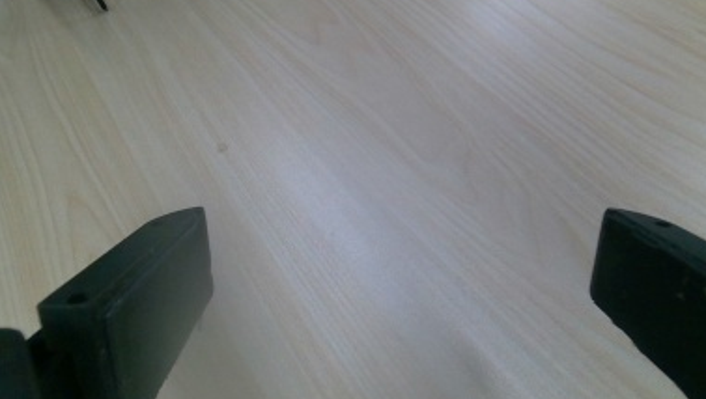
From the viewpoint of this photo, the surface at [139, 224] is 20.6 centimeters away.
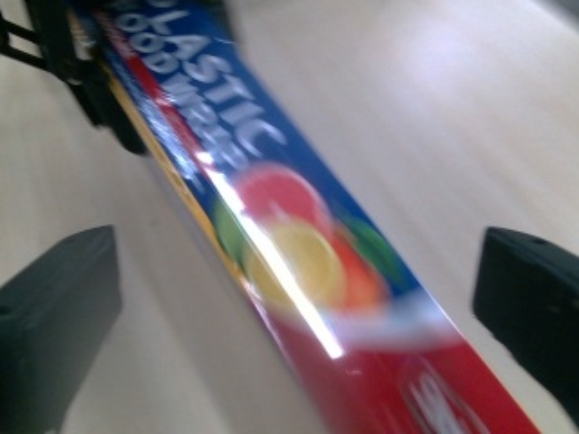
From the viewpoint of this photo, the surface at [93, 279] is 7.5 centimeters away.
